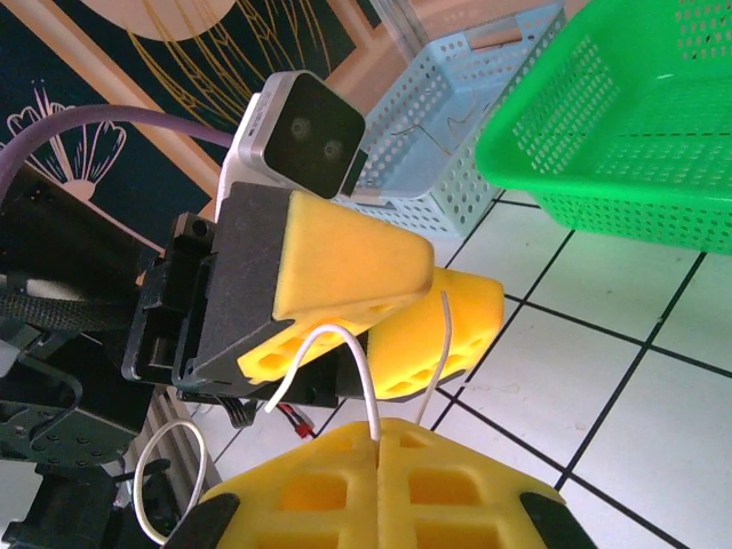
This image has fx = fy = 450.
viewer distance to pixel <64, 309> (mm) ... 180
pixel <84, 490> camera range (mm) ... 365
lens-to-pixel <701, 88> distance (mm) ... 398
